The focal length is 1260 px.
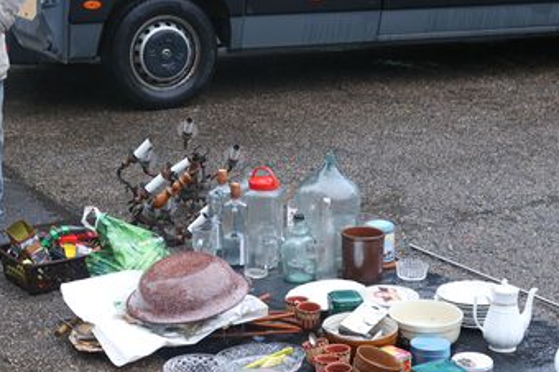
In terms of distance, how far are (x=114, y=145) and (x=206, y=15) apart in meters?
1.45

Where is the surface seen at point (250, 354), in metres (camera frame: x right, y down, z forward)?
(-0.11, 0.62, 4.69)

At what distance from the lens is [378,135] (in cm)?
803

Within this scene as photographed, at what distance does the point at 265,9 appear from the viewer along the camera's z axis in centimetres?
875

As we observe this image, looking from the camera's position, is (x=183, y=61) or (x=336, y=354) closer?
(x=336, y=354)

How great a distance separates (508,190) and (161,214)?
2049 millimetres

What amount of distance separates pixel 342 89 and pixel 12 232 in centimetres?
431

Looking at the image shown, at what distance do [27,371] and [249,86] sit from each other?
17.2 feet

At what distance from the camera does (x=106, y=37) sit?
8.44 meters

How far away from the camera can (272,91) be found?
9.39 metres

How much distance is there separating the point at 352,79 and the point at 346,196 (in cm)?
411

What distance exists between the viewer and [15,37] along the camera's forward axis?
8657 mm

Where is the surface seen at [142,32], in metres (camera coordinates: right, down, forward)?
(-0.94, -1.05, 8.53)

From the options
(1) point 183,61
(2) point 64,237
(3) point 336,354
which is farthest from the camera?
(1) point 183,61

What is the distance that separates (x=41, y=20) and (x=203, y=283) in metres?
3.94

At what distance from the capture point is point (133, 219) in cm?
594

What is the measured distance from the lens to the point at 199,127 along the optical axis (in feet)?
26.9

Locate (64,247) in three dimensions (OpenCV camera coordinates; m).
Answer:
(-0.95, 0.27, 5.53)

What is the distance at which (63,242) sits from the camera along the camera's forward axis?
559cm

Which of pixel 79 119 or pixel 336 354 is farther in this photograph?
pixel 79 119

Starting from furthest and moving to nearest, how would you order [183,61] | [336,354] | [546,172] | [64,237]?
[183,61], [546,172], [64,237], [336,354]

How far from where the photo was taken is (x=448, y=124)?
8.35 meters
